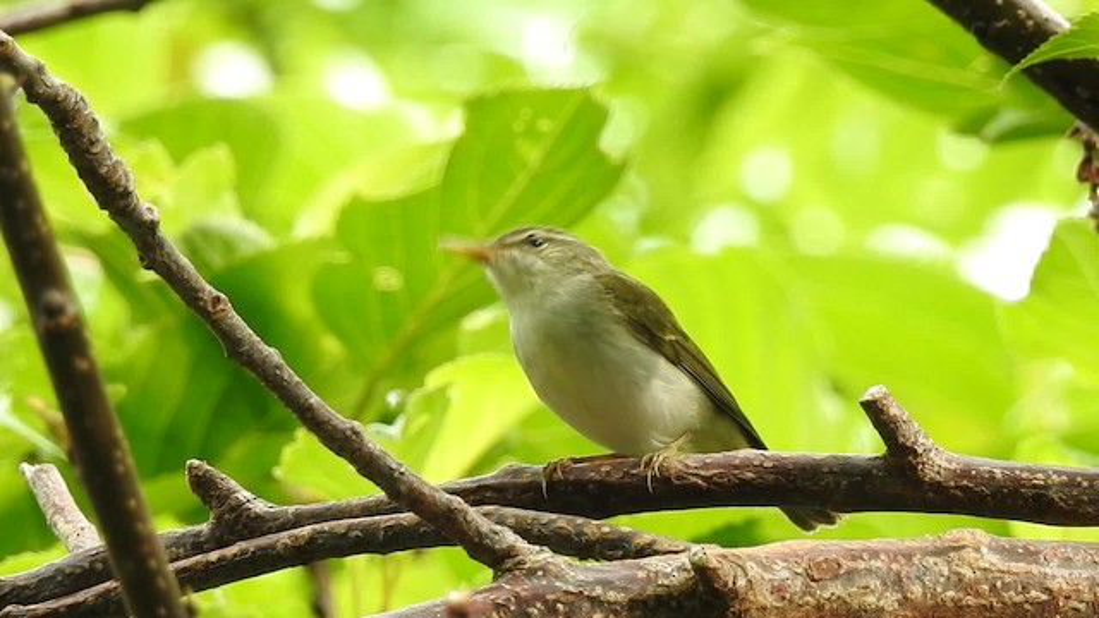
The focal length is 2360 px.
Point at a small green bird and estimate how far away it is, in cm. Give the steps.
Pixel: (612, 354)
Endpoints: (443, 244), (811, 529)
Size in pixels = √((811 − 443)² + (529 − 244)²) = 465 px
Physical size ≈ 12.3 cm
Depth = focal length × physical size ÷ size in pixels = 2360 × 12.3 ÷ 465 = 62.4 cm
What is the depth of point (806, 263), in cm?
57.6
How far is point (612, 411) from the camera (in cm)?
59.7
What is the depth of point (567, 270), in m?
0.659
